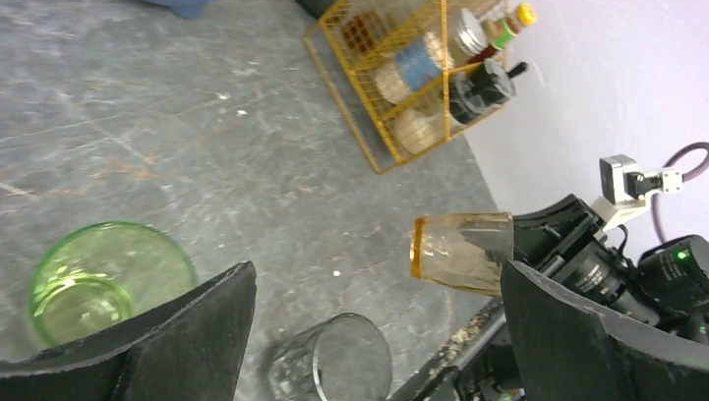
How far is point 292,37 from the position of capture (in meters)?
0.58

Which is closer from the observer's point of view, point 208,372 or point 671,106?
point 208,372

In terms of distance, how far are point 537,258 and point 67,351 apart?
399 millimetres

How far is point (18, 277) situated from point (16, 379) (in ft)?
0.98

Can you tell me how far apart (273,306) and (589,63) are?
67.3 centimetres

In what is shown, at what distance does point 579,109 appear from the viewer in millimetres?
742

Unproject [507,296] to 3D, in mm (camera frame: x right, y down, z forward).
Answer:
(51, 32, 135)

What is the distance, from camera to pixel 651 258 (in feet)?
1.22

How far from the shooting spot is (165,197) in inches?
14.83

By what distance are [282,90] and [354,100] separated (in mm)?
126

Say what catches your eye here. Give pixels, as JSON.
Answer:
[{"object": "wire basket", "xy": [393, 77]}]

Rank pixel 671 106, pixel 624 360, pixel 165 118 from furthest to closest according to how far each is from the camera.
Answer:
pixel 671 106 > pixel 165 118 > pixel 624 360

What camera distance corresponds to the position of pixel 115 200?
34.9cm

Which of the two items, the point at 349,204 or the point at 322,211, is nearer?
the point at 322,211

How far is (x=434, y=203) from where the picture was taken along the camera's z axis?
667 millimetres

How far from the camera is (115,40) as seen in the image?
401 mm

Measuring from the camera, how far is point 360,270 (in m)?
0.50

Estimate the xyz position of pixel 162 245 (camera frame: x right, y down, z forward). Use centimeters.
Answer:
(-11.8, 2.8, 26.9)
